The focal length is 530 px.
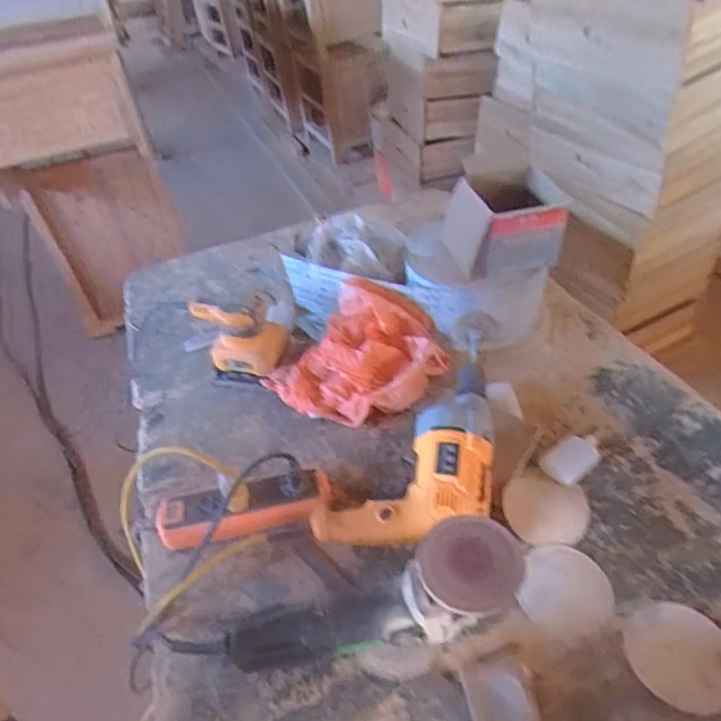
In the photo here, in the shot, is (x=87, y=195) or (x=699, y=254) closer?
(x=699, y=254)

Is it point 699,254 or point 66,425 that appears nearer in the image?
point 699,254

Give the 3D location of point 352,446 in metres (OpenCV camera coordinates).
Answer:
(-0.011, 0.115, 0.720)

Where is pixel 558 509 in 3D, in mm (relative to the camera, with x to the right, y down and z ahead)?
(232, 175, 625)

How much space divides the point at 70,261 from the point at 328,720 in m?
1.846

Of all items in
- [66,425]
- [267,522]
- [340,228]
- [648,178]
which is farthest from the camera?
[66,425]

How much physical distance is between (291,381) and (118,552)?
939 millimetres

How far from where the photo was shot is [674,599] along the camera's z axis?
54.4 centimetres

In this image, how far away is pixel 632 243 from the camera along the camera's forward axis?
1211mm

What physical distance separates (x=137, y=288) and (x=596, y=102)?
3.633 feet

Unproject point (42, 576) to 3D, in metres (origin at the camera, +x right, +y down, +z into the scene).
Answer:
(-0.808, 0.548, 1.355)

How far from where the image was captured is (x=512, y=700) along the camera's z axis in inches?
19.07

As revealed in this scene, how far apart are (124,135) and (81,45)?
204 mm

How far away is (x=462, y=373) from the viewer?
0.683m

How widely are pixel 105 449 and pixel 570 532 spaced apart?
5.112ft

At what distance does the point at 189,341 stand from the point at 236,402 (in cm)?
18.3

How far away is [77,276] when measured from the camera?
1.950 m

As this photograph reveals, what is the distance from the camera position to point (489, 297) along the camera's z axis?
78.3 cm

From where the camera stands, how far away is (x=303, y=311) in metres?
0.952

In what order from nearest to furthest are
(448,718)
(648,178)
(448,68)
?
1. (448,718)
2. (648,178)
3. (448,68)

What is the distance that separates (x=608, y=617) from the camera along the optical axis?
53.6 cm

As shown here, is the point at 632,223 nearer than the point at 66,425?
Yes

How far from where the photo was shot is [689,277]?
1.429m
